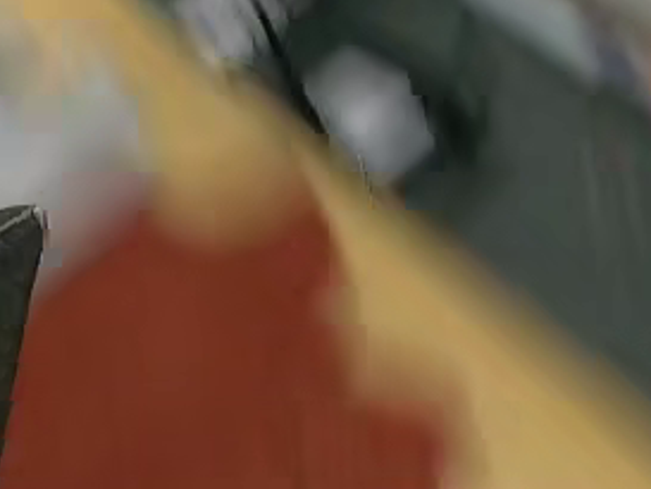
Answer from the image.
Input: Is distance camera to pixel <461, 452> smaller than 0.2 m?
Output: no
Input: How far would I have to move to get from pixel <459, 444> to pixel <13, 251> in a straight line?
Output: 0.201 m
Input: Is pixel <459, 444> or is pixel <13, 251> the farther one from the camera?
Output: pixel <459, 444>
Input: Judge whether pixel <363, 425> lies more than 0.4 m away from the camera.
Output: no
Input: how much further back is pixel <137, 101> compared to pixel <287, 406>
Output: 0.062 m
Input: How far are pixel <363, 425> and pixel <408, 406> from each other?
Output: 0.015 m
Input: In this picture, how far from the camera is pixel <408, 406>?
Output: 0.281 m
